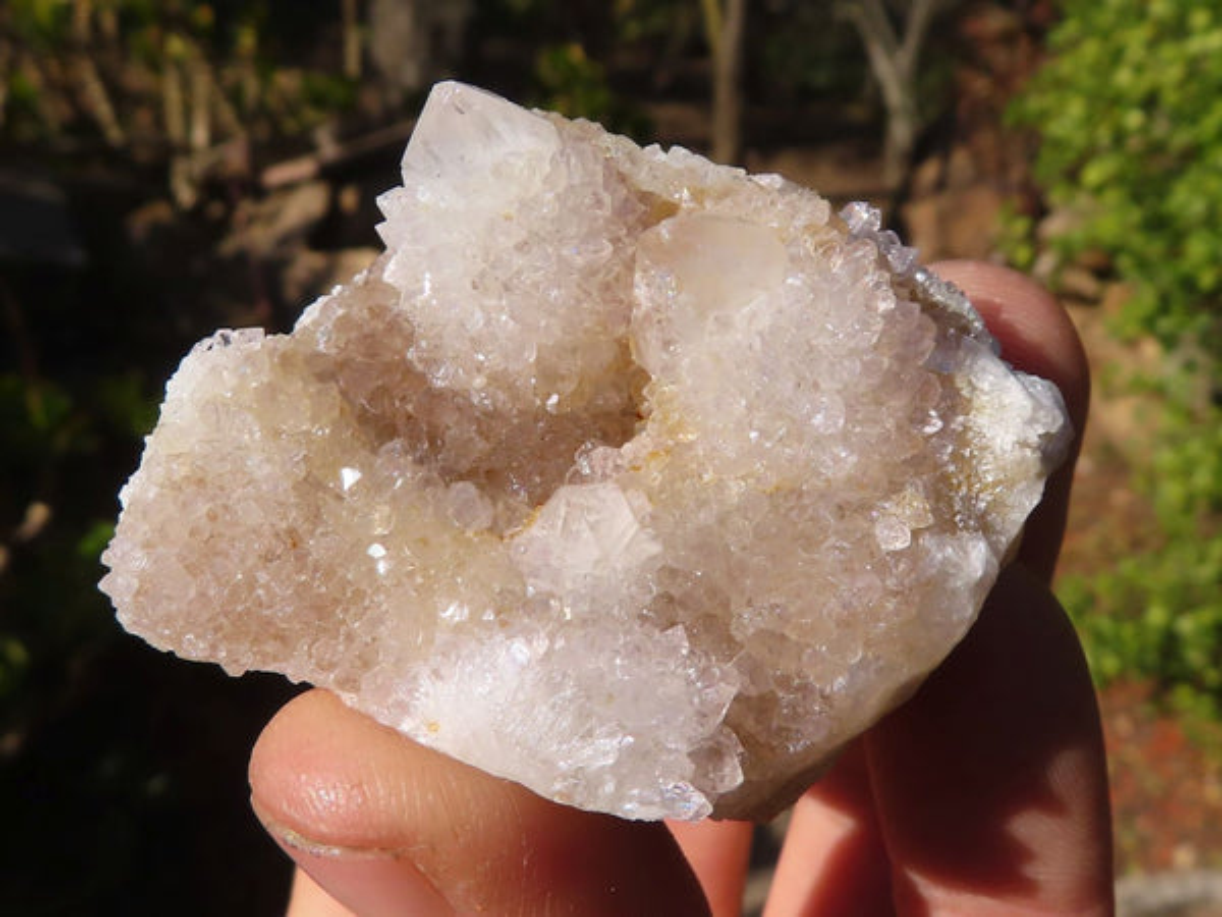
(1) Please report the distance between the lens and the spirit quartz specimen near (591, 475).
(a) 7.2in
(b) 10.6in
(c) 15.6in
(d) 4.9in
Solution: d
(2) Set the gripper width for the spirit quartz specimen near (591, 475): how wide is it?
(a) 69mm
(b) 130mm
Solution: a
